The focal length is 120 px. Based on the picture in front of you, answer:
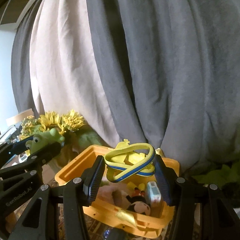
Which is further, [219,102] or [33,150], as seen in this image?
[219,102]

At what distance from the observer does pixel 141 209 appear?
0.711 feet

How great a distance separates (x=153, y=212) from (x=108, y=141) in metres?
0.31

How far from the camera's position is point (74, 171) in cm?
30.3

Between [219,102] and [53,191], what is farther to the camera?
[219,102]

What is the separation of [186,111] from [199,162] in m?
0.23

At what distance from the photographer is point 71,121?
0.35 metres

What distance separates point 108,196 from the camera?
0.26 m

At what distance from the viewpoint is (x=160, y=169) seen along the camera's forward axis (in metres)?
0.09

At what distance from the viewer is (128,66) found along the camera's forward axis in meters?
0.30

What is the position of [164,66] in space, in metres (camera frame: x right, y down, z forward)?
(0.115, -0.144, 0.273)

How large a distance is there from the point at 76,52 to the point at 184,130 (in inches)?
17.16

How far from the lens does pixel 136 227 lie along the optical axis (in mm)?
142

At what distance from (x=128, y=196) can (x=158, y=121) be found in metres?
0.23

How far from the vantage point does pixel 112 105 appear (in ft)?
1.13

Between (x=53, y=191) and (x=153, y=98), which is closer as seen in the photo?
(x=53, y=191)

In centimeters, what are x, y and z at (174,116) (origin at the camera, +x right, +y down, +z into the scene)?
(12.0, -0.8, 23.8)
